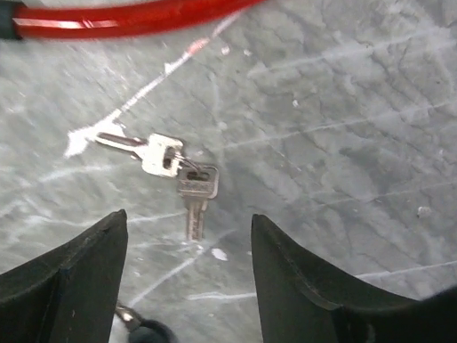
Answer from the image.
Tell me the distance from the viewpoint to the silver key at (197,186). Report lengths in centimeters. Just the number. 18.2
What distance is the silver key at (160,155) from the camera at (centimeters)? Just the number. 18.0
